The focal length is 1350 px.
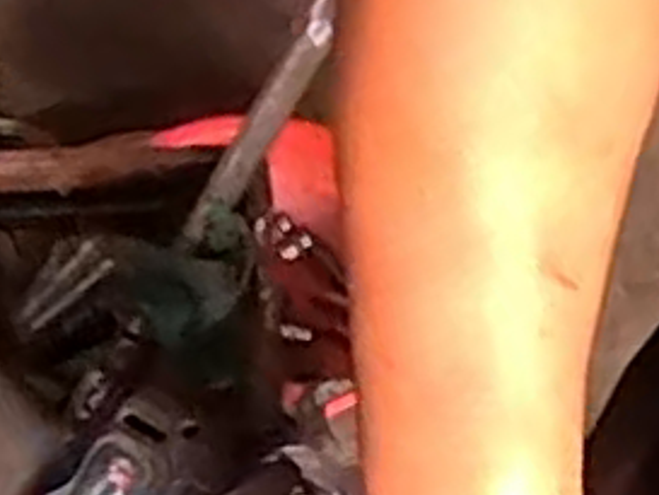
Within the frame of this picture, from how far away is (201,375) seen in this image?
66.8 cm

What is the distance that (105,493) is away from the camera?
533 millimetres

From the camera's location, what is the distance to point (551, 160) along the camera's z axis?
374 mm

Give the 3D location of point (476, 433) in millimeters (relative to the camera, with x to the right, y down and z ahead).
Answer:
(41, 52, 378)

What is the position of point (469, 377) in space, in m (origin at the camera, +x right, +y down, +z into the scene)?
(0.039, 0.036, 0.374)

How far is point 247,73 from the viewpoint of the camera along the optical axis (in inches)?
80.31

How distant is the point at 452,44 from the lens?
1.180 ft

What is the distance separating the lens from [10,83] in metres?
2.042

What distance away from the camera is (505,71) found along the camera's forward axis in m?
0.363

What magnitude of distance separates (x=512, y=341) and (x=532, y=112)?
62 mm

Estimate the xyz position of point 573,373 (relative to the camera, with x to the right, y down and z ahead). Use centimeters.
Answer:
(6.9, 3.6, 38.6)

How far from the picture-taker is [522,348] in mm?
373

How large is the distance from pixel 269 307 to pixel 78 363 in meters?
0.102

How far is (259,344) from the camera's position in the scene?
679 mm
